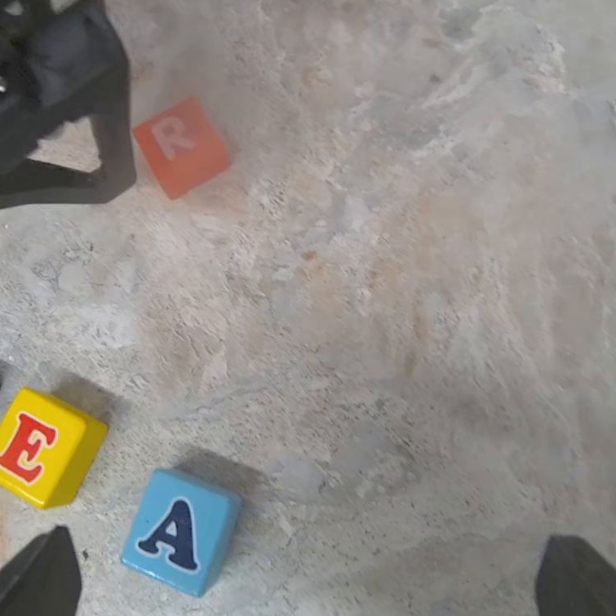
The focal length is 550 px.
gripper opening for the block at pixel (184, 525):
1.3 in
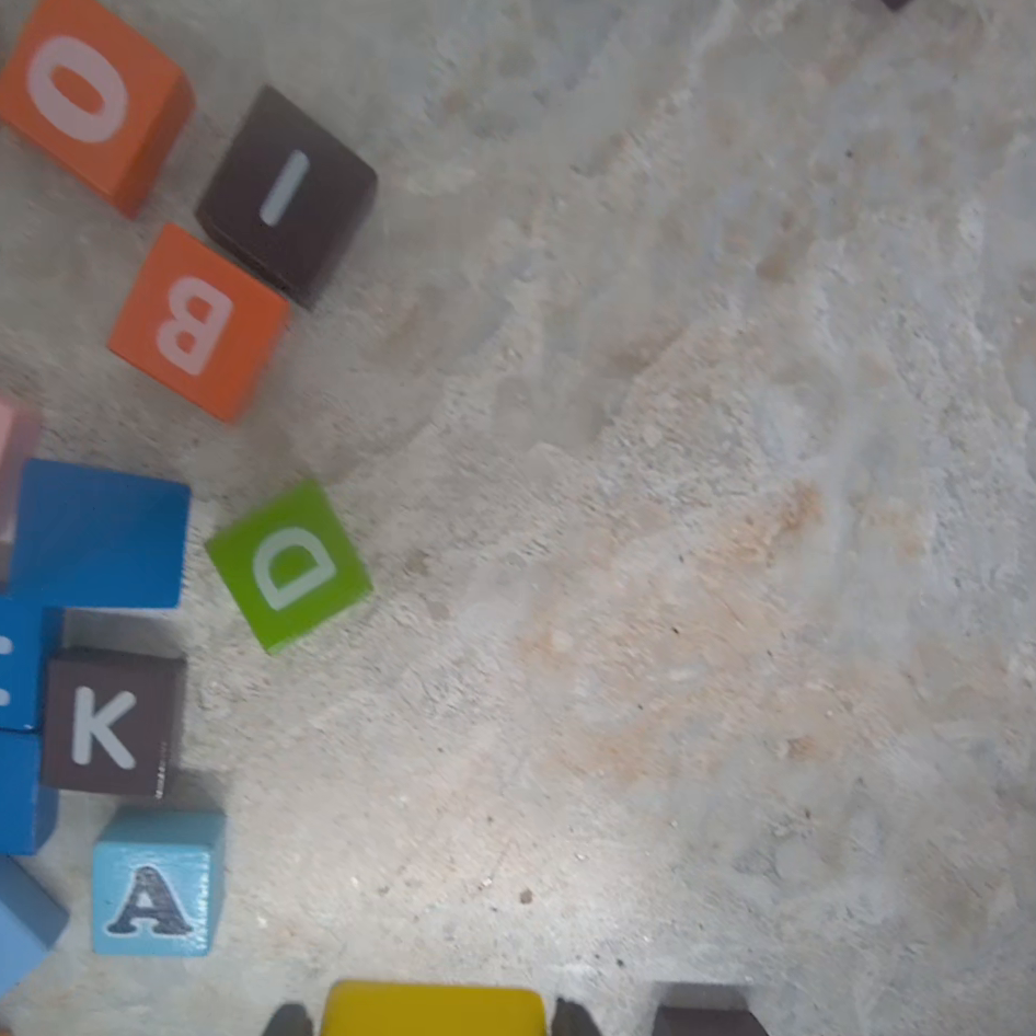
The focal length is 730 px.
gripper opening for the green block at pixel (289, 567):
1.1 in
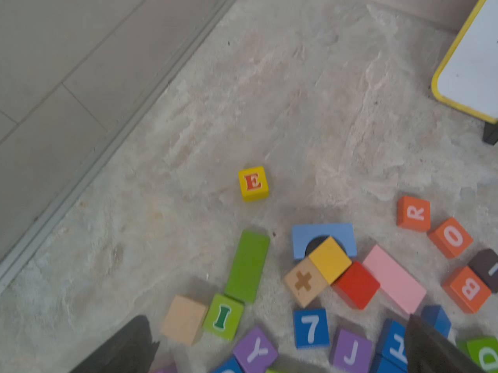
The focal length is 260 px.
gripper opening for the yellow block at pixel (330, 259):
1.1 in
